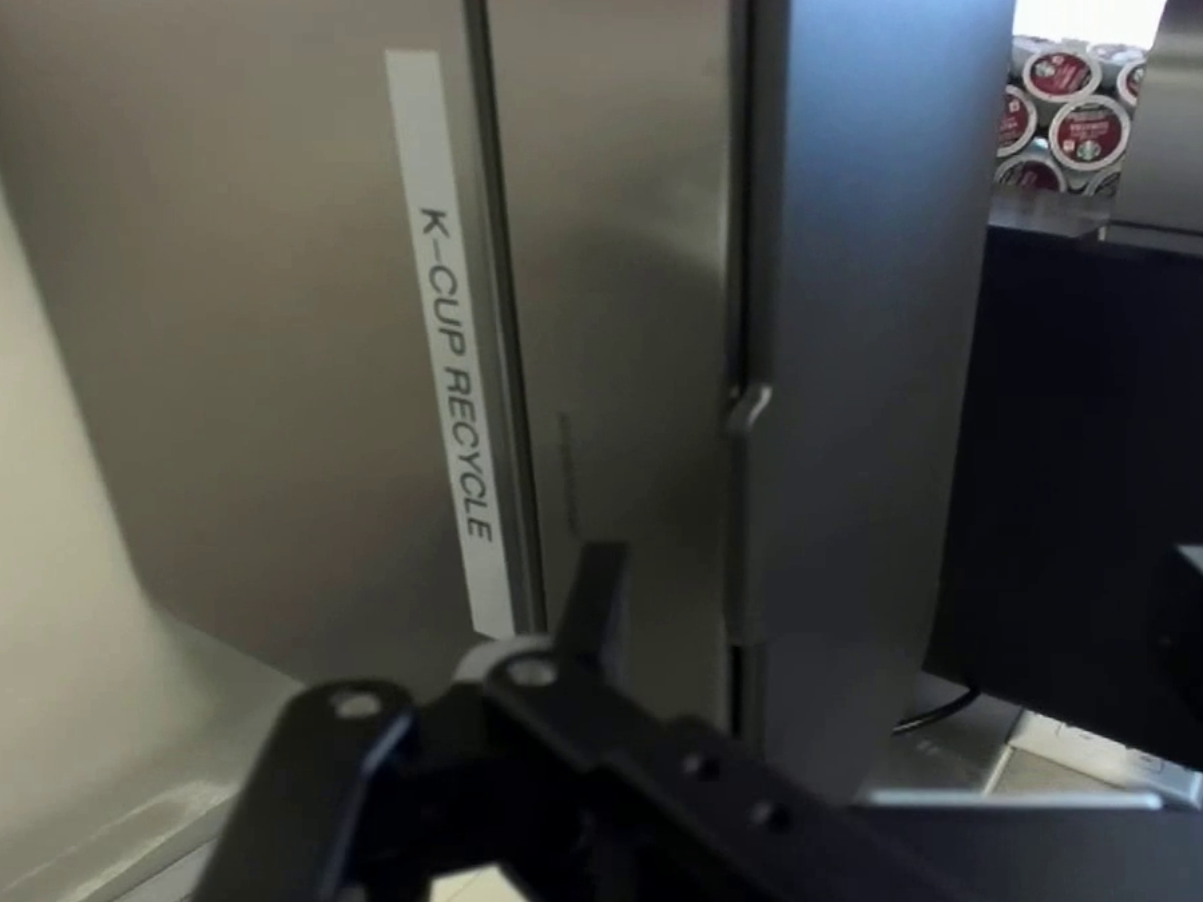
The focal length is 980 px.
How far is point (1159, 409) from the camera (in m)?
0.419
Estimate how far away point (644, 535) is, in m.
0.177
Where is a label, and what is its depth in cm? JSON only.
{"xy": [415, 68], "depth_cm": 15.8}
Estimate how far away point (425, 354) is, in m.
0.186
